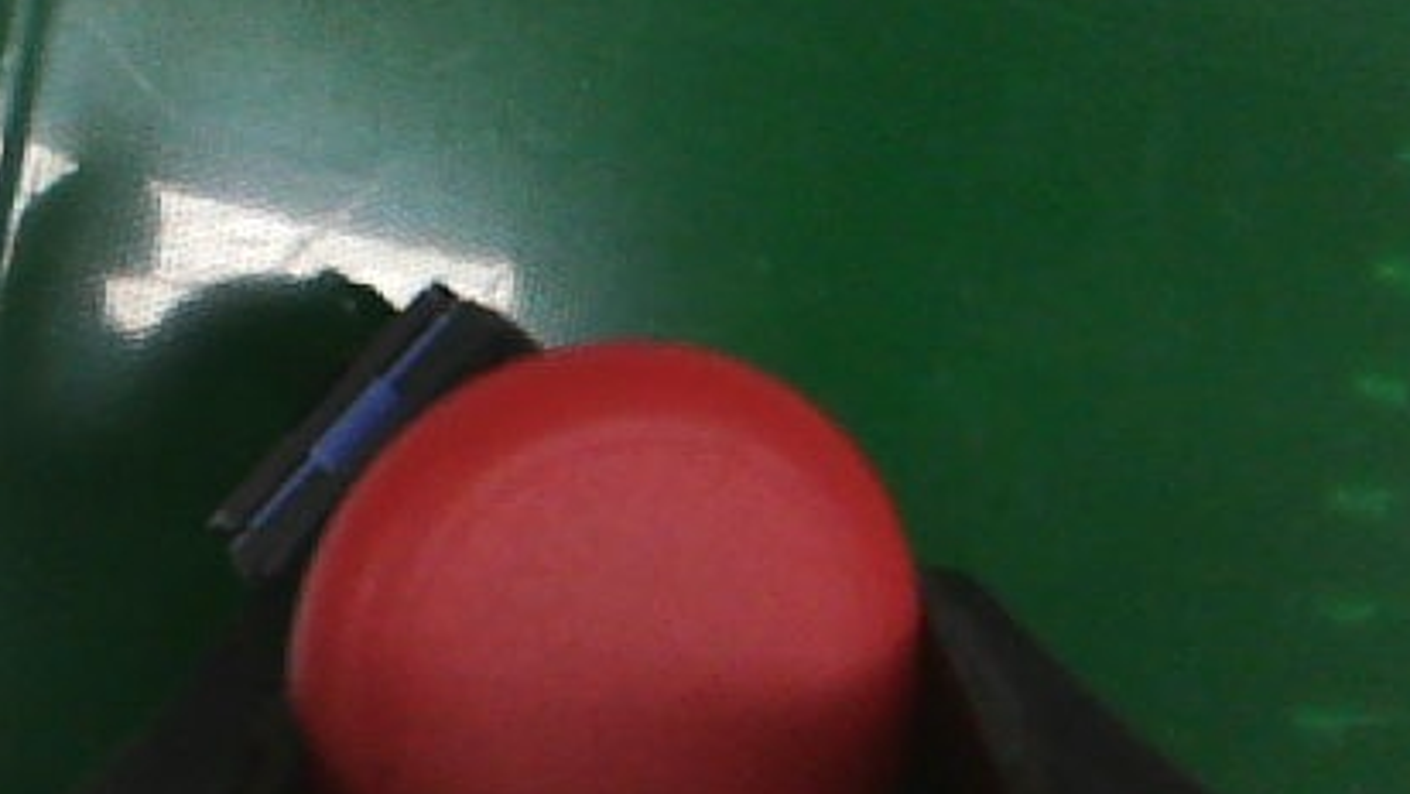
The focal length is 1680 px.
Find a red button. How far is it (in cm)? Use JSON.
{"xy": [610, 614], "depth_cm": 9.8}
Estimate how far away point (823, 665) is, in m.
0.100
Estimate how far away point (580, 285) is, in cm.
18.9
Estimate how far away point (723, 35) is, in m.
0.194
